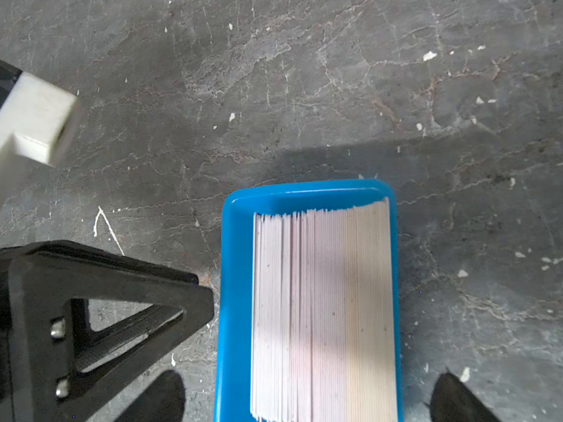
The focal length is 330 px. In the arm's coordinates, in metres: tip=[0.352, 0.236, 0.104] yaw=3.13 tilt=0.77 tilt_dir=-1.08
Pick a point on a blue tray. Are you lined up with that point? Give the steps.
Blue tray: pixel (233, 313)
Spot straight below the gripper: (357, 354)
Error right in the image ≈ -0.069 m
Error up in the image ≈ 0.010 m
Image right, in the arm's axes = (cos(yaw), sin(yaw)) = (cos(3.13), sin(3.13)) = (-1.000, 0.012)
Image up, in the arm's axes = (-sin(yaw), cos(yaw)) = (-0.012, -1.000)
Move = error right × image right + error up × image up = -0.069 × (-1.000, 0.012) + 0.010 × (-0.012, -1.000) = (0.069, -0.011) m
New position = tip + move = (0.352, 0.236) + (0.069, -0.011) = (0.421, 0.225) m
Length of the move = √(0.069² + (-0.011)²) = 0.070 m
Lined up (within 0.02 m)? 0.070 ≥ 0.02, so no
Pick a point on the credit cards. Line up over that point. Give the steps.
Credit cards: pixel (321, 322)
Spot straight below the gripper: (357, 354)
Error right in the image ≈ -0.015 m
Error up in the image ≈ 0.011 m
Image right, in the arm's axes = (cos(yaw), sin(yaw)) = (cos(3.13), sin(3.13)) = (-1.000, 0.012)
Image up, in the arm's axes = (-sin(yaw), cos(yaw)) = (-0.012, -1.000)
Move = error right × image right + error up × image up = -0.015 × (-1.000, 0.012) + 0.011 × (-0.012, -1.000) = (0.015, -0.011) m
New position = tip + move = (0.352, 0.236) + (0.015, -0.011) = (0.367, 0.225) m
Length of the move = √(0.015² + (-0.011)²) = 0.019 m
Lined up to begin with (within 0.02 m)? 0.019 < 0.02, so yes
